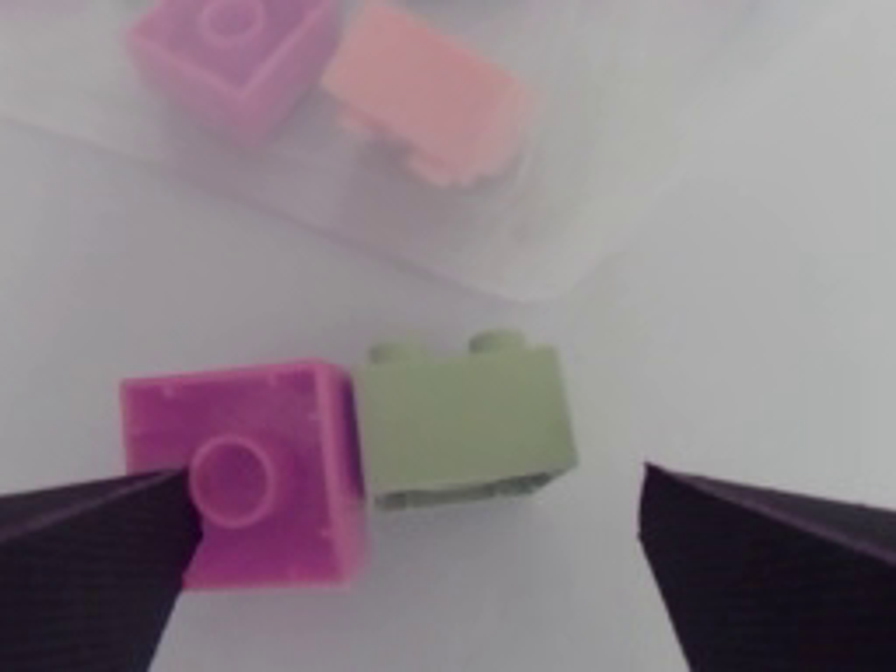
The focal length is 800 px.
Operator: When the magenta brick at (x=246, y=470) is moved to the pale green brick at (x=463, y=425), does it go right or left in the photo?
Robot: Right.
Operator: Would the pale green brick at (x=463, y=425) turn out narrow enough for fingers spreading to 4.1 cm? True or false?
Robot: True.
